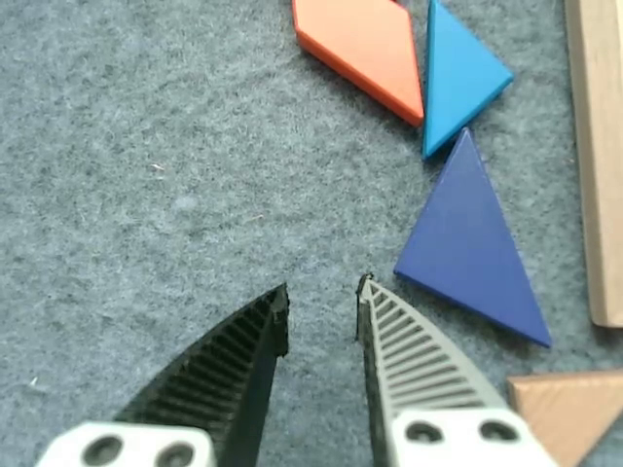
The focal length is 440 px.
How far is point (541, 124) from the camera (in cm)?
13.5
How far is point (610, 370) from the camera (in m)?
0.13
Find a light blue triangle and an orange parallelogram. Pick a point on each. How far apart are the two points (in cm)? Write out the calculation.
Light blue triangle: at (459, 77), depth ≈ 12.9 cm
Orange parallelogram: at (362, 44), depth ≈ 13.3 cm
Gap in the image plane ≈ 3.0 cm
Depth gap = 13.3 − 12.9 = 0.4 cm
Total distance = √(gap in the image plane² + depth gap²) = √(3.0² + 0.4²) = 3.0 cm
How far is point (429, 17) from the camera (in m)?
0.13
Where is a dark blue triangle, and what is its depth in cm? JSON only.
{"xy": [471, 247], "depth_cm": 12.4}
